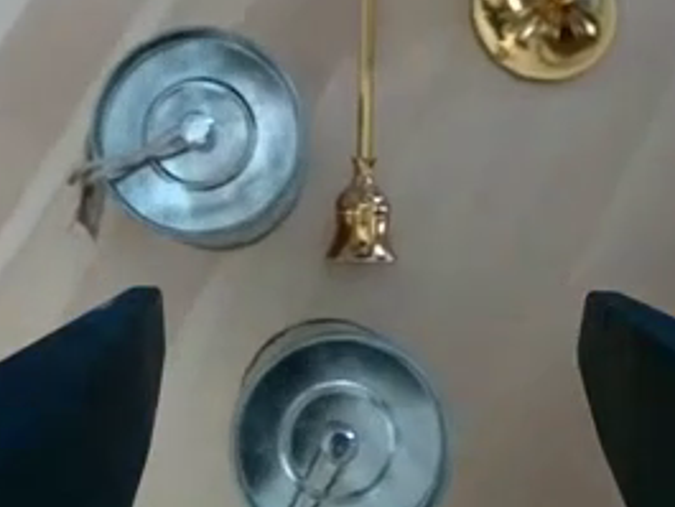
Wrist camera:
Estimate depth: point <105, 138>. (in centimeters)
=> Around 28.7 centimeters.
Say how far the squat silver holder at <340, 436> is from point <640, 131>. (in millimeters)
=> It comes to 209 millimeters.
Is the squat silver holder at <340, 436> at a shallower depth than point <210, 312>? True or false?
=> True
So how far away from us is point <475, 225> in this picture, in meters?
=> Point <475, 225> sits about 0.380 meters away.
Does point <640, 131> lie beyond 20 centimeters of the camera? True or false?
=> True
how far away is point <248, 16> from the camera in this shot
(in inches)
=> About 14.9 inches from the camera.
